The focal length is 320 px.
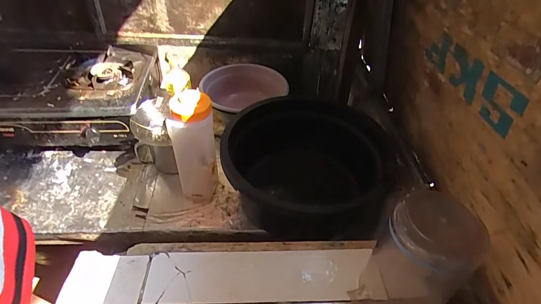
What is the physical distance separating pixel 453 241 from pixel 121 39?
1.485 metres

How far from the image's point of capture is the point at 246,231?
821 mm

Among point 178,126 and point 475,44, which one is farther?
point 178,126

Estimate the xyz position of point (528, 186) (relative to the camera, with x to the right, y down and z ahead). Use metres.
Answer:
(0.334, 0.045, 0.413)

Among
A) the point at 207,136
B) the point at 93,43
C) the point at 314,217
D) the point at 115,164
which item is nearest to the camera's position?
the point at 314,217

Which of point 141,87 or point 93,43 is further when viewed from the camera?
point 93,43

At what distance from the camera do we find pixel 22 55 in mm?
1140

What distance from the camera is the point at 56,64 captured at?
113.1 centimetres

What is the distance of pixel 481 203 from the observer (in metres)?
0.516

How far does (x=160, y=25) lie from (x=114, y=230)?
0.985 meters

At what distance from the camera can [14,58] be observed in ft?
3.682

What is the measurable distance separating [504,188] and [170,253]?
543mm

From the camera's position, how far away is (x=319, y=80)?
1.173 meters

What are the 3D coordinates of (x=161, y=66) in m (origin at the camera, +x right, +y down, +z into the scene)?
(-0.466, -0.365, 1.366)

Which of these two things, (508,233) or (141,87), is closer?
(508,233)

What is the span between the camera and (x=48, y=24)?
1.279 m

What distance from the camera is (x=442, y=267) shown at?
38.6cm

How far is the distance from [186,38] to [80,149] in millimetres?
647

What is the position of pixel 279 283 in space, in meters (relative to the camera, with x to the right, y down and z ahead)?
(0.016, 0.221, 0.537)

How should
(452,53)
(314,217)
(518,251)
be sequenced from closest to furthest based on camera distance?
1. (518,251)
2. (452,53)
3. (314,217)

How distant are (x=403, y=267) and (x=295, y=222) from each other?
26.2cm

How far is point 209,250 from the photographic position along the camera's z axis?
583mm

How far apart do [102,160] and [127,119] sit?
7.12 inches
